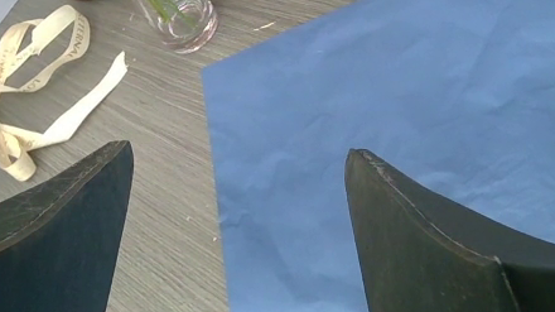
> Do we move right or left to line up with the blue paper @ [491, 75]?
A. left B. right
B
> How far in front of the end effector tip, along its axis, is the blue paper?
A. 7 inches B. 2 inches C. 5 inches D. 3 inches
A
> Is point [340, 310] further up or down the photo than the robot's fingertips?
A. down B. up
A
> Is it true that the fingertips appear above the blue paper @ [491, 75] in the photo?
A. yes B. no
B
